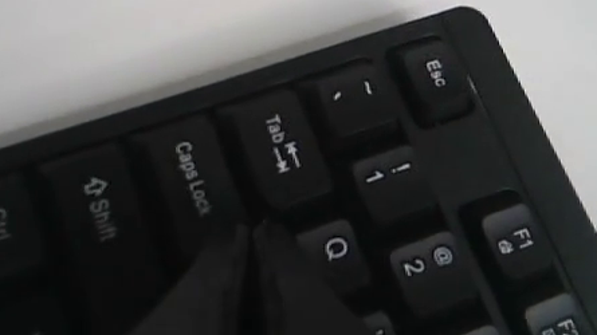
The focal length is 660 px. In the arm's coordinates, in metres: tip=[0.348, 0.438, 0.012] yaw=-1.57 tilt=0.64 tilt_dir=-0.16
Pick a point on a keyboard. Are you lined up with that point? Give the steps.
Keyboard: at (392, 144)
Where the gripper would land if it went straight down: (231, 306)
Gap right in the image ≈ 0.030 m
Gap up in the image ≈ 0.033 m
Image right, in the arm's axes = (cos(yaw), sin(yaw)) = (cos(-1.57), sin(-1.57)) = (0.001, -1.000)
Image up, in the arm's axes = (-sin(yaw), cos(yaw)) = (1.000, 0.001)
Move = gap right * image right + gap up * image up = 0.030 * (0.001, -1.000) + 0.033 * (1.000, 0.001) = (0.033, -0.030) m
New position = tip + move = (0.348, 0.438) + (0.033, -0.030) = (0.381, 0.408) m
Distance to move = sqrt(0.033^2 + (-0.030)^2) = 0.045 m
Lined up (within 0.02 m)? 0.045 >= 0.02, so no
